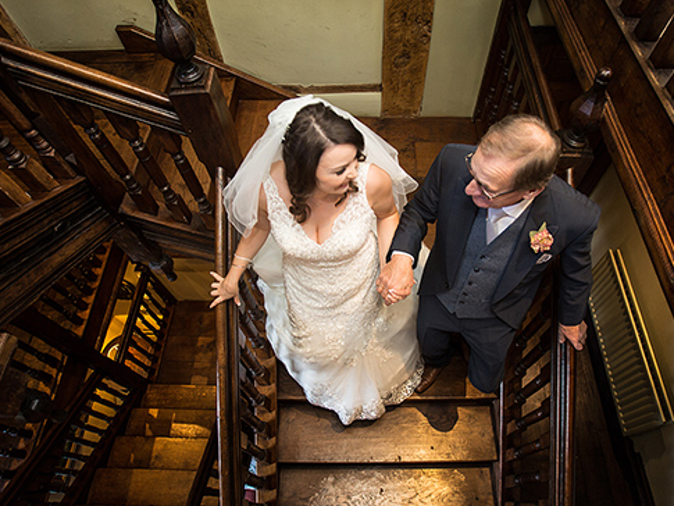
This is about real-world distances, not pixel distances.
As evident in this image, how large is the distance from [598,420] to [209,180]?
3.55 meters

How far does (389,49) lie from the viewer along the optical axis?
344 centimetres

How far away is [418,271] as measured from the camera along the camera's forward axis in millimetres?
2515

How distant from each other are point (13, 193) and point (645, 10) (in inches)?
126

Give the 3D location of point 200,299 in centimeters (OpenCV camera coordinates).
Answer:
(-212, 74, 671)

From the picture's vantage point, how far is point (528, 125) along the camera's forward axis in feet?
4.39

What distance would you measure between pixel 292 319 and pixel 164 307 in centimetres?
459

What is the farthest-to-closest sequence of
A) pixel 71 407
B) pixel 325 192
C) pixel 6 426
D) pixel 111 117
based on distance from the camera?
pixel 71 407, pixel 6 426, pixel 111 117, pixel 325 192

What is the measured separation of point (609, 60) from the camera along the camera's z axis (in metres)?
2.11

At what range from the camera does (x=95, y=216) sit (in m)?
2.82

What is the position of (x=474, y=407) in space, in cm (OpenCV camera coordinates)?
(91, 102, 264)

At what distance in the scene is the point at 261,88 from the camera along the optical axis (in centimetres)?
380

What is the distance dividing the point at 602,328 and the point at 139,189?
3.35 m

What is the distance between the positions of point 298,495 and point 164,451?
8.59 ft

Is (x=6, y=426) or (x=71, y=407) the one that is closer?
(x=6, y=426)

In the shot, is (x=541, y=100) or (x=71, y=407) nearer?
(x=541, y=100)

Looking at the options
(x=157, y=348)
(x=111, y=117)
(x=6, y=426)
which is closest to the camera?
(x=111, y=117)

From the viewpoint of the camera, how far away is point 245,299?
2.34 metres

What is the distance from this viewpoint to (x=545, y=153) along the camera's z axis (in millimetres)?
1321

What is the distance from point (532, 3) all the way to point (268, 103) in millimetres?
2318

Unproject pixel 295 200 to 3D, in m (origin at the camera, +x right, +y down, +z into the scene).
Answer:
(-0.17, -0.22, 1.82)

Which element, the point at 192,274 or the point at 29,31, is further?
the point at 192,274

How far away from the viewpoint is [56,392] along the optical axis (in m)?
4.18
